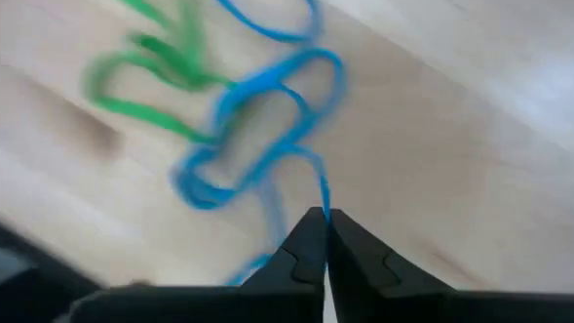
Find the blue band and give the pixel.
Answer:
[323,191]

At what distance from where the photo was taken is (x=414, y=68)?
116 mm

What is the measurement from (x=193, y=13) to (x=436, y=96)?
3.98 inches

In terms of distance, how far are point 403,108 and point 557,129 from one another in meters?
0.055

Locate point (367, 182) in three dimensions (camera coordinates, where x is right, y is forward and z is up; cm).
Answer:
(3.4, 13.2, -0.9)

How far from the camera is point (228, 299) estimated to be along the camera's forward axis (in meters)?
0.034

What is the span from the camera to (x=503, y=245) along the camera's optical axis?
12.6cm

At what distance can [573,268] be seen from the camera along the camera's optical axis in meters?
0.122

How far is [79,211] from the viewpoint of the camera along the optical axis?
17.3 cm

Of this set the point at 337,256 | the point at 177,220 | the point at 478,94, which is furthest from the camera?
the point at 177,220

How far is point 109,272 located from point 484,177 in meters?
0.197

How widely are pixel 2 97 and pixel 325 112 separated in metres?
0.163

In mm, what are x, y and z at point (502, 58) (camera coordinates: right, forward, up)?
(76, 108, 37)

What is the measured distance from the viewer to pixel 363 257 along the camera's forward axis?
6.9 centimetres

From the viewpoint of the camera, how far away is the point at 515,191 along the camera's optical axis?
0.120m

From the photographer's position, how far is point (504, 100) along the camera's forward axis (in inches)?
4.40

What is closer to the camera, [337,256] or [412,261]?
[337,256]

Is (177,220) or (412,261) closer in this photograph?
(412,261)
